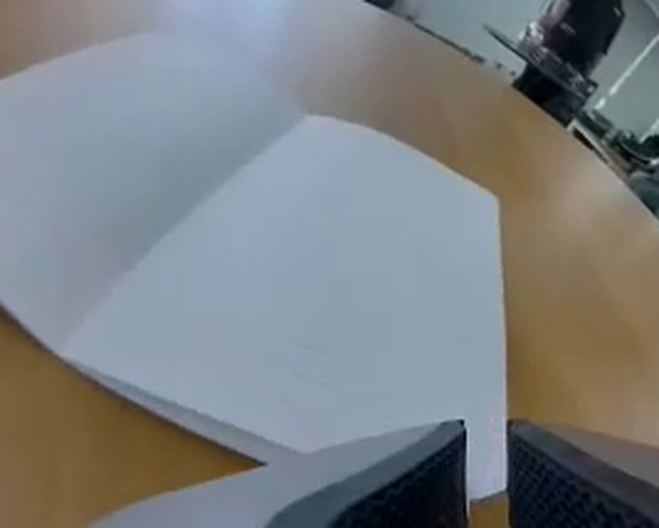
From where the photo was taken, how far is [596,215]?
1.126 feet

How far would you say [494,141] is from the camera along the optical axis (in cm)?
36.3

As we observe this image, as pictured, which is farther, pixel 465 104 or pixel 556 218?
pixel 465 104

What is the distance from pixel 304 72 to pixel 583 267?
0.289 metres

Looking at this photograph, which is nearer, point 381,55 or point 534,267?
point 534,267

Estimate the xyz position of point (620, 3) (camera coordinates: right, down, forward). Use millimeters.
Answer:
(1695, -1734, 1549)

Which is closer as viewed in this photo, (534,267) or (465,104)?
(534,267)

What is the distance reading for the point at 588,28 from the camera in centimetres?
163.8

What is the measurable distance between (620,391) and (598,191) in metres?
0.351

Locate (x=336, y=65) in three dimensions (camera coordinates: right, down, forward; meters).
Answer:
(-0.003, -0.188, 0.342)

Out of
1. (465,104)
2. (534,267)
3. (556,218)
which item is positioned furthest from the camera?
(465,104)

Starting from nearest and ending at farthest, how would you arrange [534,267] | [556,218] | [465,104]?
1. [534,267]
2. [556,218]
3. [465,104]

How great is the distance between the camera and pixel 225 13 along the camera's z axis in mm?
337

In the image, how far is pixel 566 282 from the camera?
23.2 centimetres

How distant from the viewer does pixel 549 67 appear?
1678 millimetres

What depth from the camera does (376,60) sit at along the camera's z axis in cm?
39.3

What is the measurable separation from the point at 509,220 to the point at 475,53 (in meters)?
4.533

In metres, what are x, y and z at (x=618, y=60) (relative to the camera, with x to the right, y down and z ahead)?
(3.867, -3.032, 3.749)

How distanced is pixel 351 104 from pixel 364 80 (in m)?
0.065

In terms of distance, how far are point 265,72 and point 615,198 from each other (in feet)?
1.566

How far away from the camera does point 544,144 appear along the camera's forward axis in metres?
0.435

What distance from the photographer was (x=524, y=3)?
326.7 centimetres

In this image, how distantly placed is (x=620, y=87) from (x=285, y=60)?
20.440 feet
